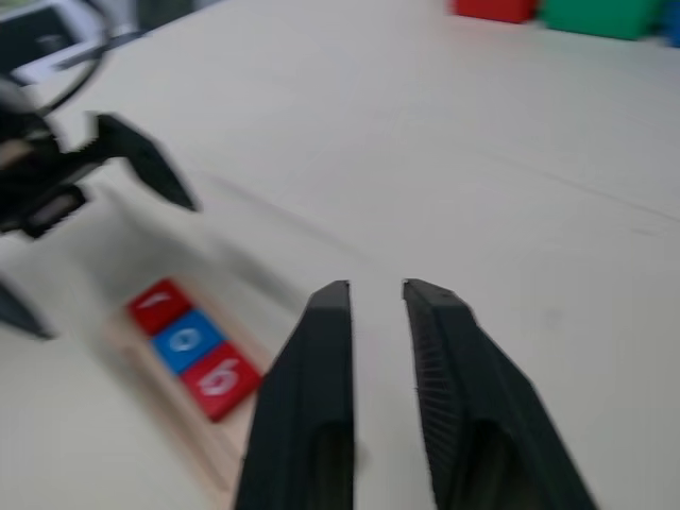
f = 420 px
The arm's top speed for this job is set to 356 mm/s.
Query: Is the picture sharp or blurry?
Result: Somewhat blurry.
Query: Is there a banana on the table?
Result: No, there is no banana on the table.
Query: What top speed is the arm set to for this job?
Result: The arm's top speed is set to 356 mm/s.
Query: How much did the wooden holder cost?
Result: Can't tell from the photo.
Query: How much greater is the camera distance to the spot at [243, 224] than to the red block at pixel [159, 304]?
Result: About 2.3 inches.
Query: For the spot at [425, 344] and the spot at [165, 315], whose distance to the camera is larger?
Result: The spot at [165, 315].
